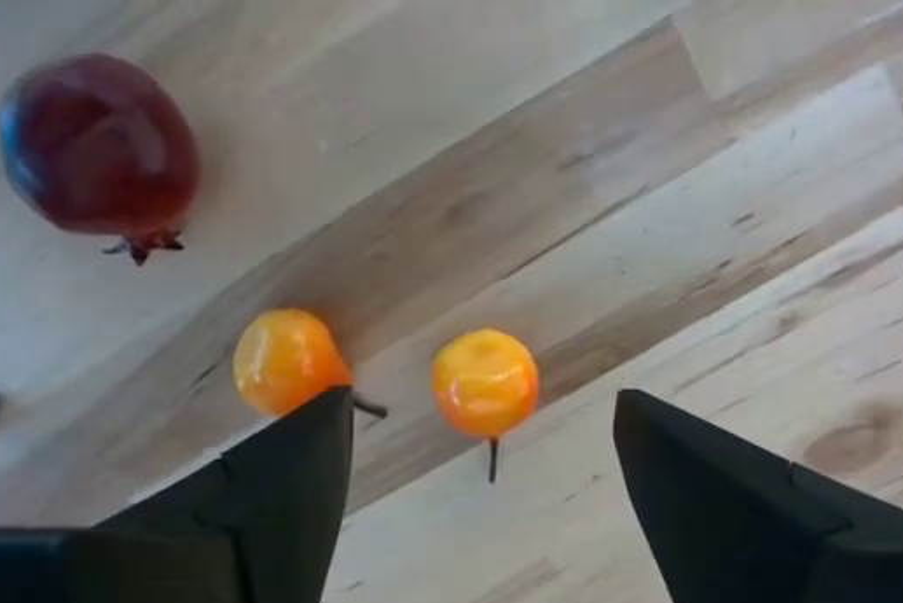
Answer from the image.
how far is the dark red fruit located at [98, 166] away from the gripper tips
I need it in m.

Around 0.114 m.

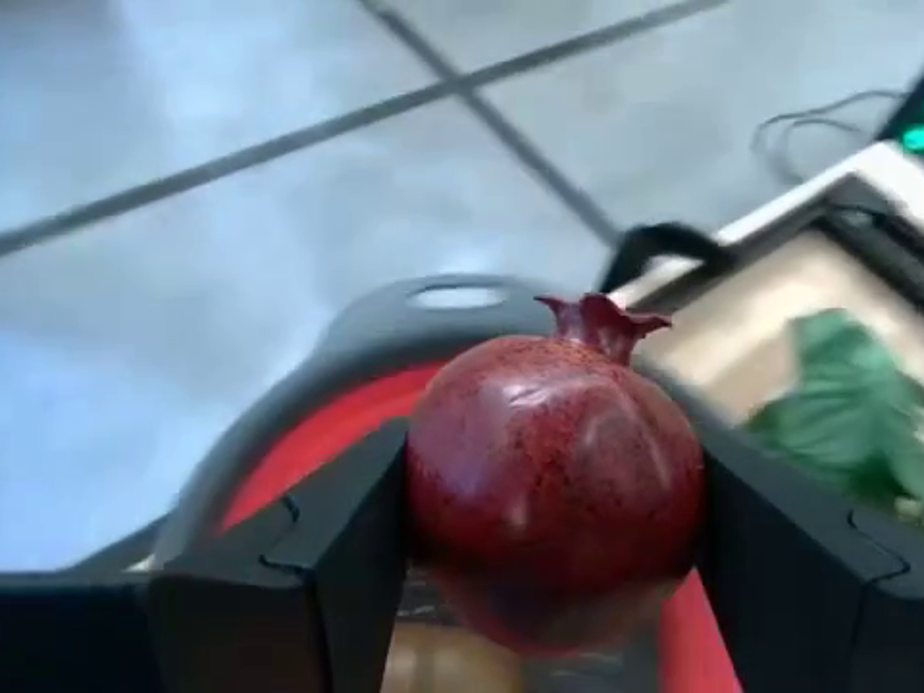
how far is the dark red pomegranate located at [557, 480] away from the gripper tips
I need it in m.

Around 0.027 m.

